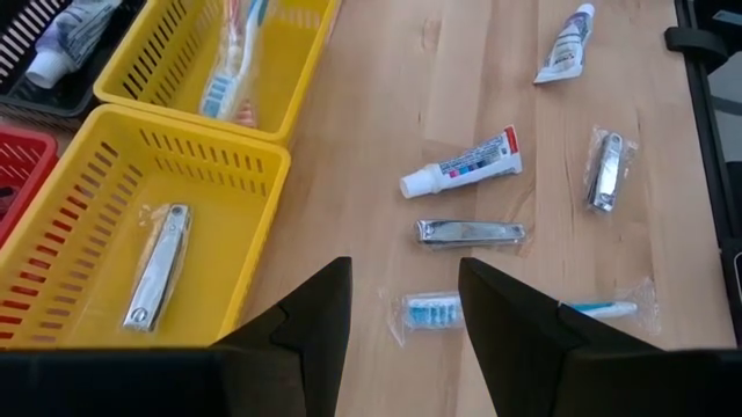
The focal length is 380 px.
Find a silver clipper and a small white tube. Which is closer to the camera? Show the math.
Silver clipper: pixel (143, 313), depth: about 20.8 cm
Small white tube: pixel (490, 160), depth: about 27.1 cm
Depths: 20.8 < 27.1
Closer to the camera: silver clipper
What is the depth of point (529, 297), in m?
0.077
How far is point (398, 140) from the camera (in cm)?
28.9
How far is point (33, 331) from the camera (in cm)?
19.4
